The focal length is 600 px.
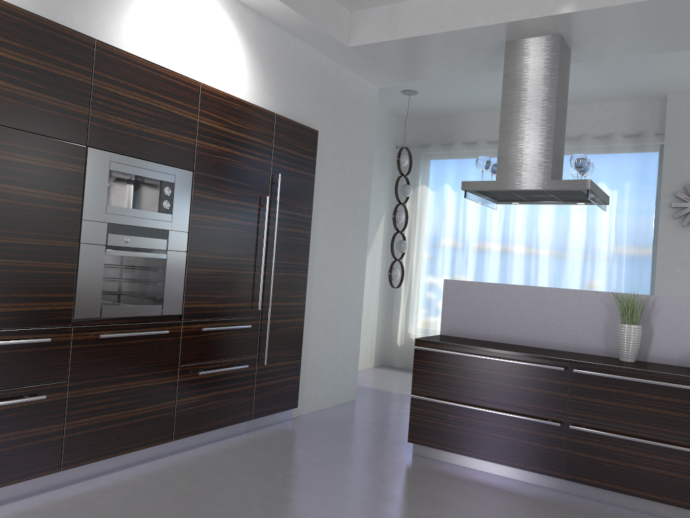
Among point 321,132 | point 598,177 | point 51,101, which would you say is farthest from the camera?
point 598,177

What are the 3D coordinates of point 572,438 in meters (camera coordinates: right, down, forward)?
(1.44, 1.14, 3.79)

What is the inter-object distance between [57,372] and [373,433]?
2568 millimetres

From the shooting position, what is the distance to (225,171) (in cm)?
424

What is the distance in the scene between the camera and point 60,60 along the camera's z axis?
10.3 feet

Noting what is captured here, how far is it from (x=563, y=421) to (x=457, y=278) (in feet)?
13.5

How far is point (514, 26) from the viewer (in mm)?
4414

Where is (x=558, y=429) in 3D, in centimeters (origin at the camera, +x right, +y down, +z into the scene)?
(137, 110, 383)

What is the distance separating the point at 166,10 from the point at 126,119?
0.82m

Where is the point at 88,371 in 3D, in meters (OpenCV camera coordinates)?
(-1.46, 0.64, 3.40)

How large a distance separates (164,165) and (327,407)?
2909 mm

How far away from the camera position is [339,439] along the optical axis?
4.65 meters

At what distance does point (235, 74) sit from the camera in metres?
4.36

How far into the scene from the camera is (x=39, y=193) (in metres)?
3.09

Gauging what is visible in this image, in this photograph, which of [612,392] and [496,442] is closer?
[612,392]

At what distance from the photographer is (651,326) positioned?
13.1ft

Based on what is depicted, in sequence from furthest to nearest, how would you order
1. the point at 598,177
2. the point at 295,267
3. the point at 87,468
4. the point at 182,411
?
the point at 598,177 > the point at 295,267 > the point at 182,411 > the point at 87,468

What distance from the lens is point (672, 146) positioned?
6.54 metres

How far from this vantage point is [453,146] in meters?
7.94

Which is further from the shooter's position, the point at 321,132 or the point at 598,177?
the point at 598,177

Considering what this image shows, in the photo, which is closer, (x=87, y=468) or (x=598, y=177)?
(x=87, y=468)

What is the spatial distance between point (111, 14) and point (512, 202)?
358 centimetres

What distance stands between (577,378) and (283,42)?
11.0 ft
